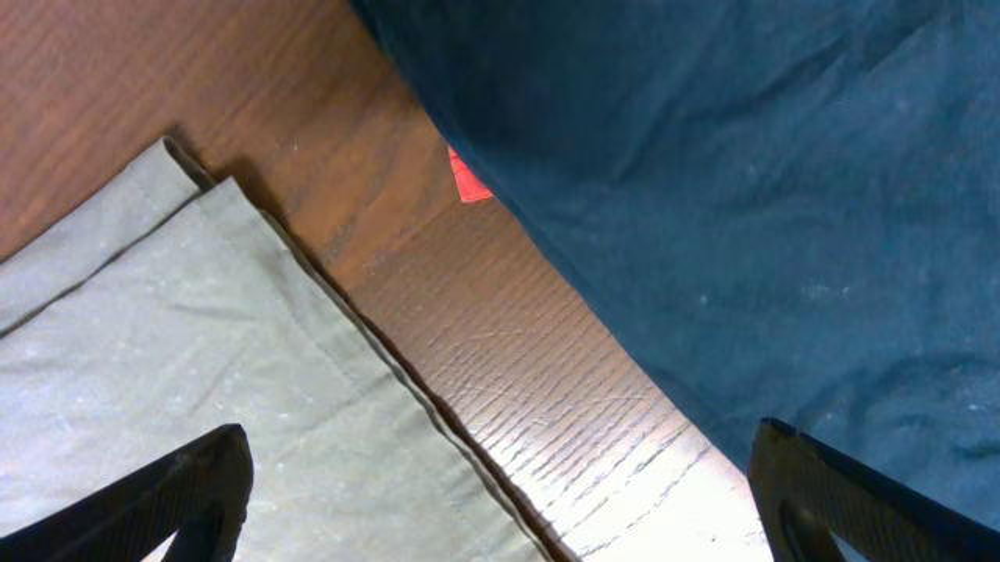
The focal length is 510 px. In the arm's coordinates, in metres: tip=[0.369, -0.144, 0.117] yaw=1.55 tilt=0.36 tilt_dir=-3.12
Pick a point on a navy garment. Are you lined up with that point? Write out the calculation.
Navy garment: pixel (735, 149)
Spot straight below the gripper: (501, 339)
Gap right in the picture ≈ 0.093 m
Gap up in the picture ≈ 0.080 m
Picture right, in the arm's axes = (cos(yaw), sin(yaw)) = (cos(1.55), sin(1.55)) = (0.021, 1.000)
Picture up, in the arm's axes = (-sin(yaw), cos(yaw)) = (-1.000, 0.021)
Move = gap right × picture right + gap up × picture up = 0.093 × (0.021, 1.000) + 0.080 × (-1.000, 0.021) = (-0.078, 0.095) m
Goal = tip + move = (0.369, -0.144) + (-0.078, 0.095) = (0.291, -0.049) m
Distance to move = √((-0.078)² + 0.095²) = 0.123 m
Lined up (within 0.02 m)? 0.123 ≥ 0.02, so no
